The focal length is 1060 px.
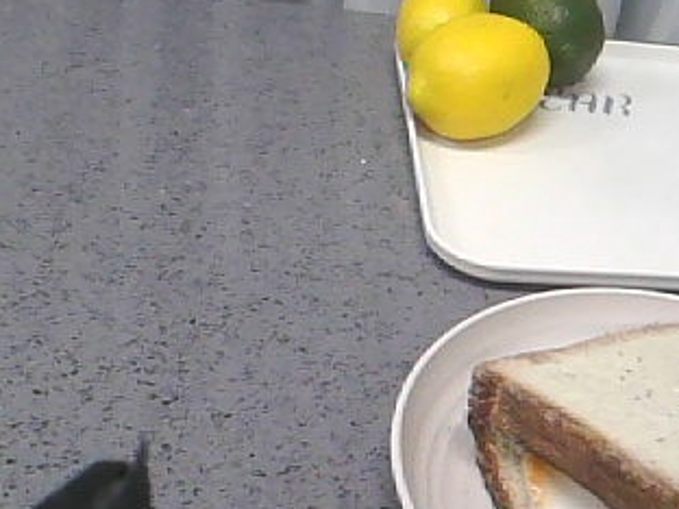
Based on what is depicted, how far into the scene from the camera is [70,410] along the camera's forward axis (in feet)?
1.257

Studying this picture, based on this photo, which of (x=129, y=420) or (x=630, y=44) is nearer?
(x=129, y=420)

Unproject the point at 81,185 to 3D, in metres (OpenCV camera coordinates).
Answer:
(-0.117, -0.031, 0.505)

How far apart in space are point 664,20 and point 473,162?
0.851 feet

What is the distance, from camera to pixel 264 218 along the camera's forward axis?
0.495 metres

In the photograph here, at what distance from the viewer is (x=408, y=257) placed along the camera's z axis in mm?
479

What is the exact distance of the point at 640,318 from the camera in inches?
16.83

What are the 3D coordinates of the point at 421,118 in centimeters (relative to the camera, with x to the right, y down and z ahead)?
(4.3, -7.2, 56.7)

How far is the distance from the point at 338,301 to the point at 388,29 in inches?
11.58

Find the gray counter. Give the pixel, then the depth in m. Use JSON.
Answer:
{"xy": [40, 281], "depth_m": 0.442}

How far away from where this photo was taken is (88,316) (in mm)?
427

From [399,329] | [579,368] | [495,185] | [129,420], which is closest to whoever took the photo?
[579,368]

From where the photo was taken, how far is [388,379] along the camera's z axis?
16.19 inches

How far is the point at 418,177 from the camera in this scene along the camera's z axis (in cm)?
51.3

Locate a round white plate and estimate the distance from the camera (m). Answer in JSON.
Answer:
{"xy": [451, 497], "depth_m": 0.355}

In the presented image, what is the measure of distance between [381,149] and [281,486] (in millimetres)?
242

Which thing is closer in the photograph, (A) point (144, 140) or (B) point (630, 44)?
(A) point (144, 140)

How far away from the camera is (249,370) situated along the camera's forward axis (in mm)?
407

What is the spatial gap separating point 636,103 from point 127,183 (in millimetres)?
308
